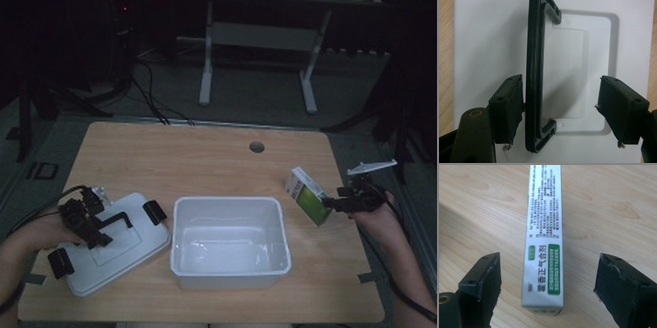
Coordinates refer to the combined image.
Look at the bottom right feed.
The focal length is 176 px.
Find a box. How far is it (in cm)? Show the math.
Position in the image: (544, 238)
Endpoints: (525, 238), (562, 238)
Apparent span = 562 - 525 = 37 px
True span ≈ 2.6 cm
Distance from the camera = focal length × true span / apparent span = 176 × 2.6 / 37 = 12.4 cm
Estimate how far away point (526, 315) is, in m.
0.199
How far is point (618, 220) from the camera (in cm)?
23.5
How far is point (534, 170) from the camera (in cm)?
15.1
